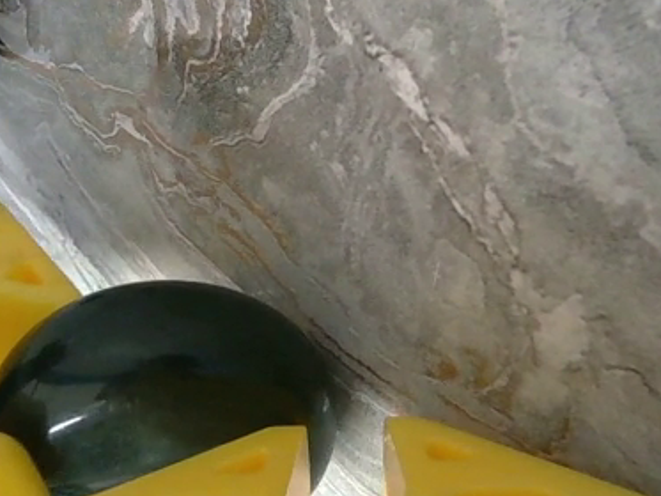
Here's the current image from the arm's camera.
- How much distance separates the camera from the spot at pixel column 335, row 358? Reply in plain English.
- Roughly 10.7 centimeters from the viewpoint.
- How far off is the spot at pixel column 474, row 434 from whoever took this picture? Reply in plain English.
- About 9.1 centimeters from the camera.
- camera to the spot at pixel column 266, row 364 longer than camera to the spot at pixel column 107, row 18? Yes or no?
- No.
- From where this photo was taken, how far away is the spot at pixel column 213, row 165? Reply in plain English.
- Maybe 11.0 centimeters.
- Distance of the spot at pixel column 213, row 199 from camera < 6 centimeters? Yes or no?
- No.
